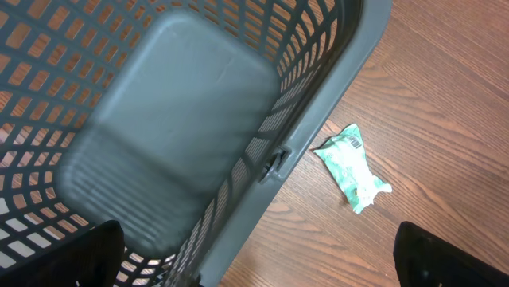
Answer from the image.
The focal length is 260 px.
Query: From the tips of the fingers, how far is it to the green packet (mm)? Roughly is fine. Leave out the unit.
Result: 374
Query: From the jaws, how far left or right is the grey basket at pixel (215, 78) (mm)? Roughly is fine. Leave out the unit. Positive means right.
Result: -66
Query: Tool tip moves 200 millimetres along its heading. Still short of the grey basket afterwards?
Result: Yes.
